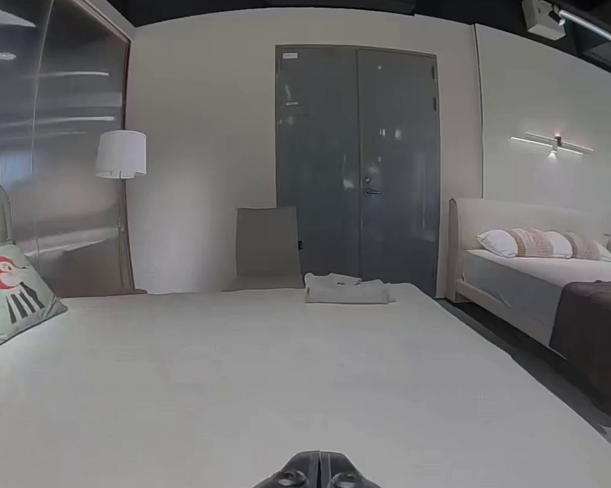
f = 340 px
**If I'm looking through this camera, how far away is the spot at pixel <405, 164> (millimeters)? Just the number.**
2909

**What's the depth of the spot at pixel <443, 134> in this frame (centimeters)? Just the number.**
288.5

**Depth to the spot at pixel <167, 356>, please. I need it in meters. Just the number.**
0.724

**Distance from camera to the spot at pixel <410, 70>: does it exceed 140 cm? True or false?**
True.

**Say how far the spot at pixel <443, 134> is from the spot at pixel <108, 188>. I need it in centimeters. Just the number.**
292.9

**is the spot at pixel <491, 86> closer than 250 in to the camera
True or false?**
True.

